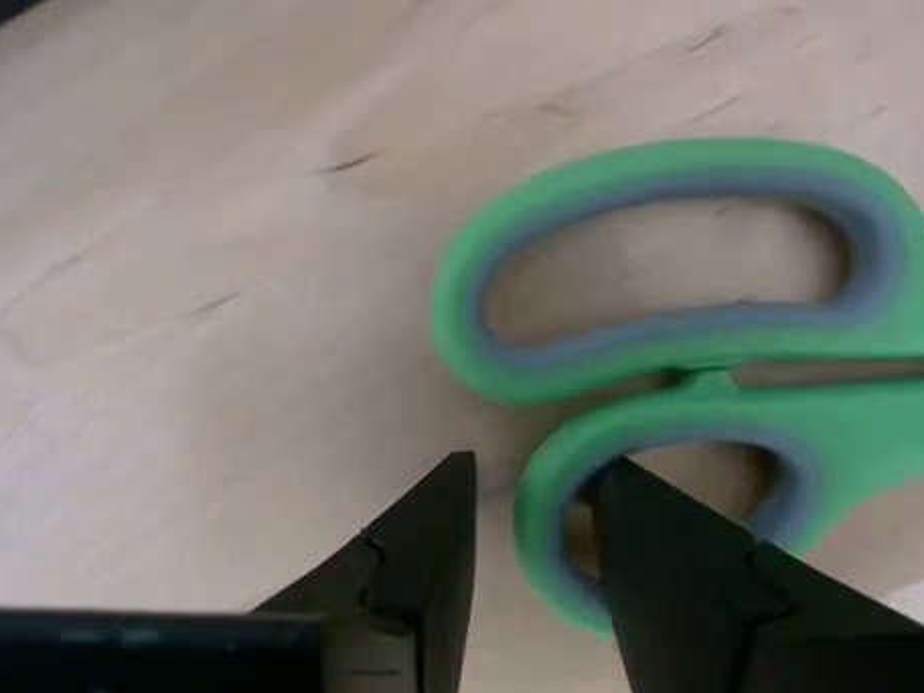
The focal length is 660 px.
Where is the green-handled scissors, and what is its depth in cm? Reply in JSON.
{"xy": [862, 436], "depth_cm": 9.8}
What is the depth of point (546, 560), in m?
0.10
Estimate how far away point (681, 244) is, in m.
0.10
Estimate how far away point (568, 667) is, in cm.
11.3
